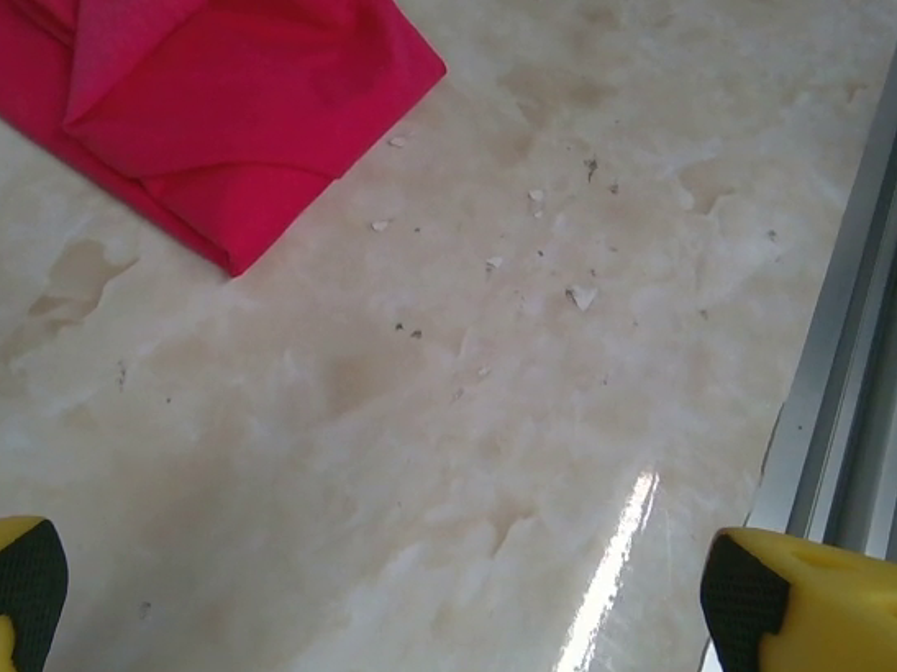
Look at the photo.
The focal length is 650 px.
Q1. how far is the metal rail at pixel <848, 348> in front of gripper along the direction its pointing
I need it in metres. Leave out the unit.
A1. 0.202

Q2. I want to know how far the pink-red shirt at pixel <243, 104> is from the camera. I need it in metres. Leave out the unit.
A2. 0.292

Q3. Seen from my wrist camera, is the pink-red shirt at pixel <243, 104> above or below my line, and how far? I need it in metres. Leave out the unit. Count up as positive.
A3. 0.032

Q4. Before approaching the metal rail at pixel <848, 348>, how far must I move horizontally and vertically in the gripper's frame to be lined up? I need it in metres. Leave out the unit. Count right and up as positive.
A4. [0.224, -0.075]

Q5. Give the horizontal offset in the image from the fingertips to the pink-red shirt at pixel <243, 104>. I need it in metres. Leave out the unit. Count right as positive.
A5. -0.064

